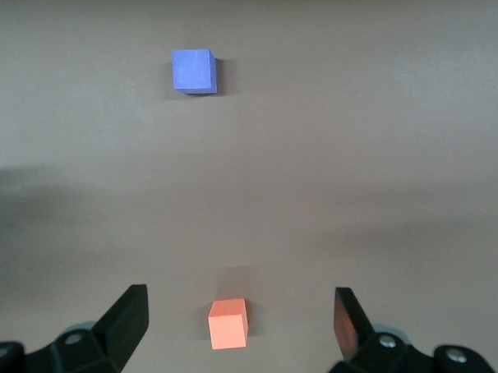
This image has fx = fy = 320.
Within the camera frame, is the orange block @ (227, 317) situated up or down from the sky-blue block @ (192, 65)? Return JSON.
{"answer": "down"}
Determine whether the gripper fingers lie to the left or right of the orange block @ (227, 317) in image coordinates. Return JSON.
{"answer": "right"}
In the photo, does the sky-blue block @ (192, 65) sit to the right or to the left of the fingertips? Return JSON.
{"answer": "left"}
